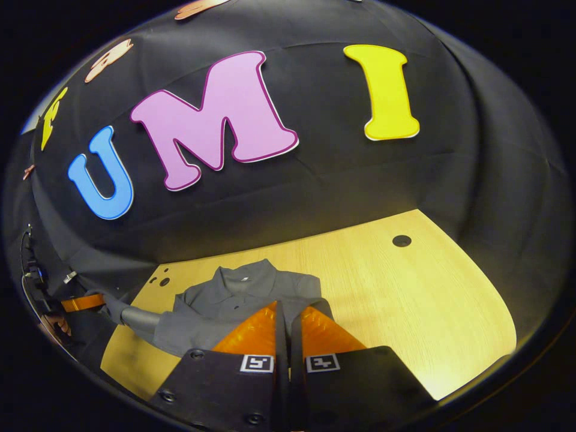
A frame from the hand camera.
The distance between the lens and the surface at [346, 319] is 30.1 cm.
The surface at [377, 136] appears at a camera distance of 38.9 cm.
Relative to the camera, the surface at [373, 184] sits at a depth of 48.1 cm.
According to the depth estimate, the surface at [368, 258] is 43.3 cm from the camera.
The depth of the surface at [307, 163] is 43.3 cm.
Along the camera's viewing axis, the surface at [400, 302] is 28.6 cm out.
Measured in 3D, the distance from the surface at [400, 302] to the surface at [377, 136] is 41.3 cm.
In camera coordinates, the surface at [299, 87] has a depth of 31.7 cm.
